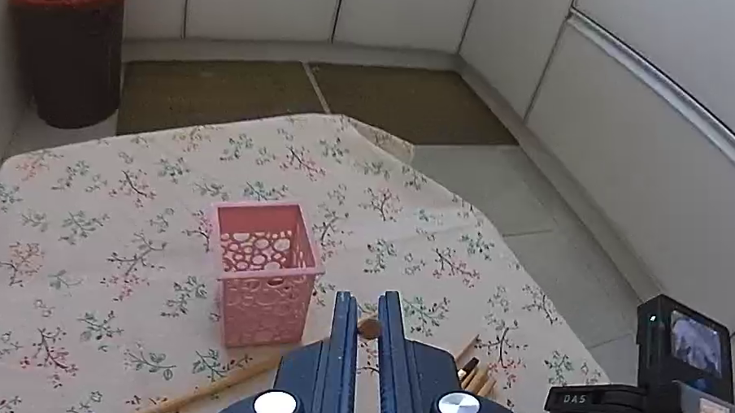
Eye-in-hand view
Prompt: Quick check: is the pink perforated basket at pixel (282,279) too wide for fingers that open to 3 cm?
Response: yes

Prompt: Seen from the wrist camera, is moving the floral cloth at pixel (79,293) toward the pink perforated basket at pixel (282,279) a move to the right or to the left?
Response: right

